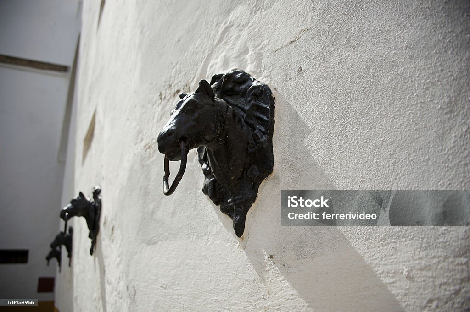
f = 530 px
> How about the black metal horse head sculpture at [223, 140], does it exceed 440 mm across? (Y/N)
N
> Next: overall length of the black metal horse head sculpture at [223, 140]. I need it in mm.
292
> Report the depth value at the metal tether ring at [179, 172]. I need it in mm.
855
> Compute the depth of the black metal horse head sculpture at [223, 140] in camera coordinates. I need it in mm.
959
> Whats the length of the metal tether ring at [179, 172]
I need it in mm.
89
